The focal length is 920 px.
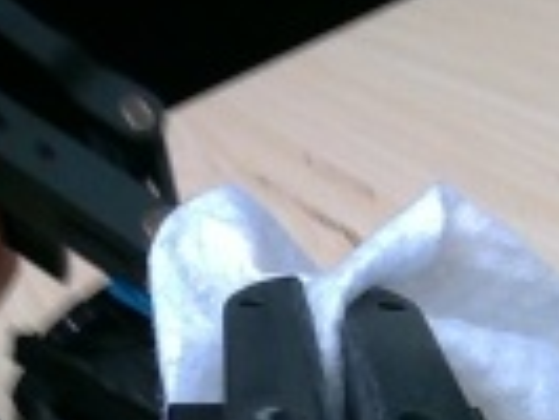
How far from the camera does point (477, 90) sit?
457 mm

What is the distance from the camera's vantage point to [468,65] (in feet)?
1.583

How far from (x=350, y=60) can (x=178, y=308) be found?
420mm

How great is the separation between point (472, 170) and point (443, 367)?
0.319m

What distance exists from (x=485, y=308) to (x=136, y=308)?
0.195ft

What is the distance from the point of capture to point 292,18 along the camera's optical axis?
92.7 cm

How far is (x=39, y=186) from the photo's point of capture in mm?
153

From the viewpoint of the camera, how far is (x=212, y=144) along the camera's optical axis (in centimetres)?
47.7

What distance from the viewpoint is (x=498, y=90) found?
1.478ft

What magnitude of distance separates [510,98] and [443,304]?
33.8cm

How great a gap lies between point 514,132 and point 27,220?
0.949 feet

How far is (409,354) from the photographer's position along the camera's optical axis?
0.087m

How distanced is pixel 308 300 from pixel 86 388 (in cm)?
5.3

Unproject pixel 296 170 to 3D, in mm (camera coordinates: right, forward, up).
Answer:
(7, 434, 18)

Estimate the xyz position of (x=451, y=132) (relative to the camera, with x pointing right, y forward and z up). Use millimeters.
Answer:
(78, 426, 35)

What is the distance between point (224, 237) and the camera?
126mm

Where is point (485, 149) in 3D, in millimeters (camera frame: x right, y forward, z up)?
(88, 406, 26)

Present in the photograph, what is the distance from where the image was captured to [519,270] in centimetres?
12.5
